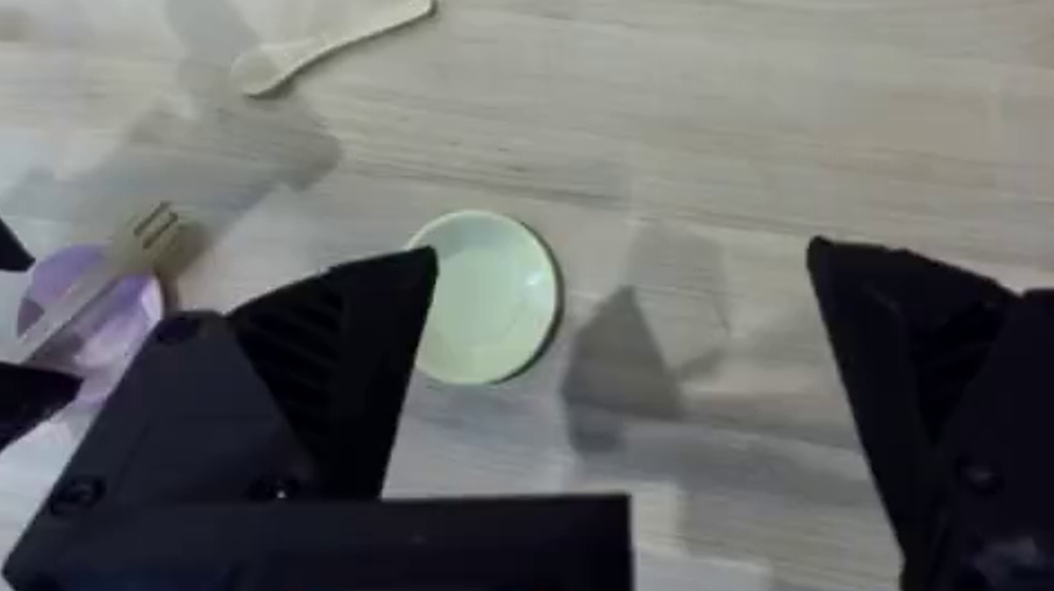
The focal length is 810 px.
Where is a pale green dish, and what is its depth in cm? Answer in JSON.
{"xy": [494, 312], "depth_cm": 37.5}
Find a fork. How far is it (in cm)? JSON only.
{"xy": [143, 241], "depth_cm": 40.2}
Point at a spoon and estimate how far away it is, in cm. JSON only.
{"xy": [272, 63], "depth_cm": 41.3}
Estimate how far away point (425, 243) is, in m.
0.38
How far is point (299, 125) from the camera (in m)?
0.41
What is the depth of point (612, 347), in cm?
36.9
